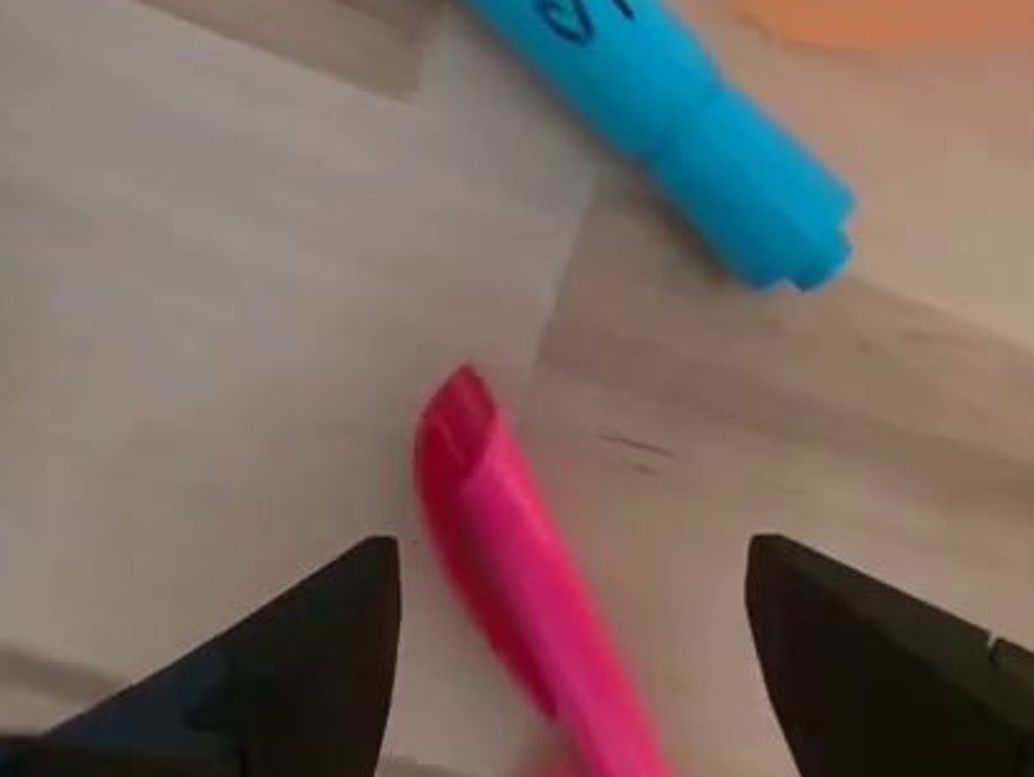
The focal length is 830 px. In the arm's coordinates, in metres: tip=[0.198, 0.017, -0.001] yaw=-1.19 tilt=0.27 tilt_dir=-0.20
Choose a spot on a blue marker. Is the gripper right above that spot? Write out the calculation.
Blue marker: at (581, 19)
Spot straight below the gripper: (571, 566)
Error right in the image ~ 0.000 m
Error up in the image ~ 0.070 m
Image right, in the arm's axes = (cos(yaw), sin(yaw)) = (cos(-1.19), sin(-1.19)) = (0.372, -0.928)
Image up, in the arm's axes = (-sin(yaw), cos(yaw)) = (0.928, 0.372)
Move = error right * image right + error up * image up = 0.000 * (0.372, -0.928) + 0.070 * (0.928, 0.372) = (0.065, 0.026) m
Goal = tip + move = (0.198, 0.017) + (0.065, 0.026) = (0.263, 0.043) m
Distance to move = sqrt(0.065**2 + 0.026**2) = 0.070 m
Lined up (within 0.02 m)? 0.070 >= 0.02, so no
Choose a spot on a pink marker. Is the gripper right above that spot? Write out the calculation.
Pink marker: at (508, 564)
Spot straight below the gripper: (571, 566)
Error right in the image ~ -0.009 m
Error up in the image ~ 0.000 m
Image right, in the arm's axes = (cos(yaw), sin(yaw)) = (cos(-1.19), sin(-1.19)) = (0.372, -0.928)
Image up, in the arm's axes = (-sin(yaw), cos(yaw)) = (0.928, 0.372)
Move = error right * image right + error up * image up = -0.009 * (0.372, -0.928) + 0.000 * (0.928, 0.372) = (-0.003, 0.008) m
Goal = tip + move = (0.198, 0.017) + (-0.003, 0.008) = (0.195, 0.025) m
Distance to move = sqrt((-0.003)**2 + 0.008**2) = 0.009 m
Lined up (within 0.02 m)? 0.009 < 0.02, so yes
